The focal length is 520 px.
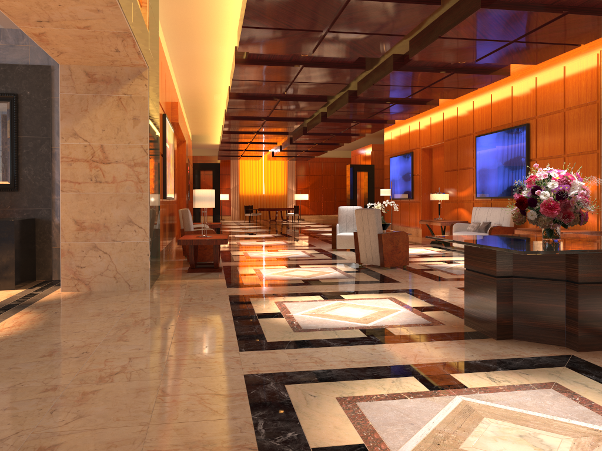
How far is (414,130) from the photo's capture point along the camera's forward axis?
51.8 feet

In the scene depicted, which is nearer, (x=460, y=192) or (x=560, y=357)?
(x=560, y=357)

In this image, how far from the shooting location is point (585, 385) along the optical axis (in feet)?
9.99

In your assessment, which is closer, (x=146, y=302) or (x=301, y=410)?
(x=301, y=410)

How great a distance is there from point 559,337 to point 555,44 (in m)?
5.05

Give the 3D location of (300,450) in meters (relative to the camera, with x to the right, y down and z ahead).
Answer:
(0.00, 1.07, 2.27)

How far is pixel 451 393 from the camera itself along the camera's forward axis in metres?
2.92

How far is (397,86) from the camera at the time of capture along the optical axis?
32.8 feet

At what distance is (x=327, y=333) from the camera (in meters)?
4.27

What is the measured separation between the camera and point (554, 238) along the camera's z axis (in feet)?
14.3

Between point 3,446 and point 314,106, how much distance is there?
411 inches

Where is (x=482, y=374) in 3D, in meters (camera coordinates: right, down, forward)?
(1.13, 1.06, 3.25)

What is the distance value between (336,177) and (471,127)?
768 inches

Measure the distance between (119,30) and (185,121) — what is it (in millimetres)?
13503

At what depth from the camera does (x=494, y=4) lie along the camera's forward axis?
5971mm

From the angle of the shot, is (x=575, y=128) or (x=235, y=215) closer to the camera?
(x=575, y=128)

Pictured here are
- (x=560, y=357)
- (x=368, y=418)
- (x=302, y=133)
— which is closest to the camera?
(x=368, y=418)

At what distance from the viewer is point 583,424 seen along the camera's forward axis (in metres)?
2.52

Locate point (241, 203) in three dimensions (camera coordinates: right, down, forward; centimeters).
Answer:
(-352, -7, 3071)

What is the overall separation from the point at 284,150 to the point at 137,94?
1594 cm

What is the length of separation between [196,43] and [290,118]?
15.0 ft

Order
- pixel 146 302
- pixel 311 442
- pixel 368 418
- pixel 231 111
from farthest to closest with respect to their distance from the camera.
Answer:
1. pixel 231 111
2. pixel 146 302
3. pixel 368 418
4. pixel 311 442

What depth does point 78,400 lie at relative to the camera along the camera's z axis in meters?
2.85
